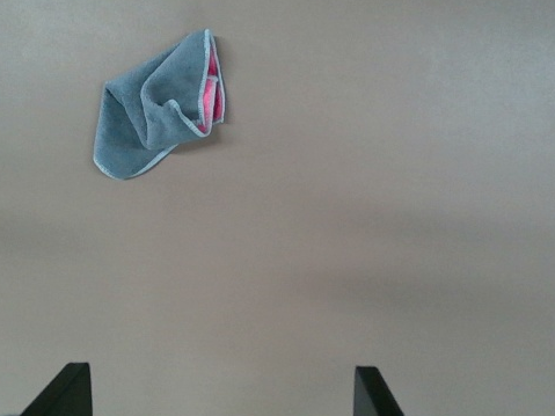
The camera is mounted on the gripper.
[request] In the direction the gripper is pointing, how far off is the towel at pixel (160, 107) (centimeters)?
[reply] 31.0cm
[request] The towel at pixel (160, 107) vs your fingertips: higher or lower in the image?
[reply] higher
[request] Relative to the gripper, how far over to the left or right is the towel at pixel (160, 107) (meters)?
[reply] 0.084m to the left
